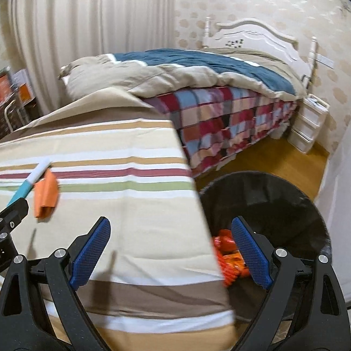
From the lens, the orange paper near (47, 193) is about 13.5 cm away.
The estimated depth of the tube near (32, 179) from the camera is 15.8 cm.
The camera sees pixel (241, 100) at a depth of 61.4 cm.
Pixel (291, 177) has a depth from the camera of 110.1 cm.
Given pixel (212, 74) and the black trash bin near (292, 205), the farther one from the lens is pixel (212, 74).
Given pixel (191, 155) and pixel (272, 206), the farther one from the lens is pixel (191, 155).
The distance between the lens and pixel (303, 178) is 110.4 cm.
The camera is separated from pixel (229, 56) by 137.5 cm.
